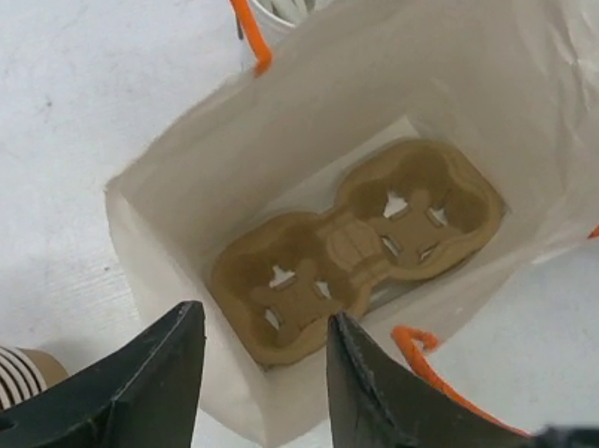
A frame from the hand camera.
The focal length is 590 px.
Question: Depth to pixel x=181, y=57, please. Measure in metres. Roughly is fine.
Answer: 0.49m

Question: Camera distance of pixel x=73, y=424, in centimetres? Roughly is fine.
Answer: 7cm

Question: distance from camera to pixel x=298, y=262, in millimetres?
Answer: 417mm

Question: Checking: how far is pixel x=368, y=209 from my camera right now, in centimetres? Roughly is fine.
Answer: 42cm

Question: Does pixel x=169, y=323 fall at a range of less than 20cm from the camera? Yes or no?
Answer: yes

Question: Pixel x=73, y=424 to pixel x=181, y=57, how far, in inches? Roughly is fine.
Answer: 18in

